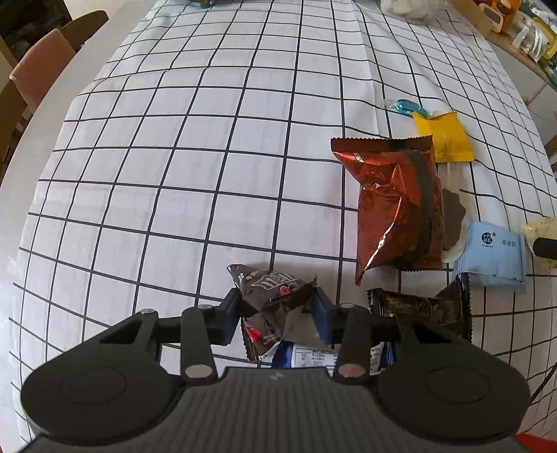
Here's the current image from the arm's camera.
Along the camera's viewing axis, the surface at (449, 269) is 0.178 m out.
The blue-and-white wrapper located at (313, 355) lies at roughly 0.143 m from the camera.
Compared with the surface at (459, 325), the dark biscuit located at (452, 216) is farther from the lens by 0.048 m.
Ranking the checked tablecloth located at (208, 156) and the dark green wrapper located at (417, 307) by depth, the farther comes out as the checked tablecloth.
The vector from the small teal candy located at (407, 106) to the yellow packet located at (444, 139) has a length of 0.051 m.
The camera is separated from the yellow packet located at (444, 139) by 0.193 m.
From the viewpoint of this photo, the red foil bag located at (393, 208) is 0.142 m away.
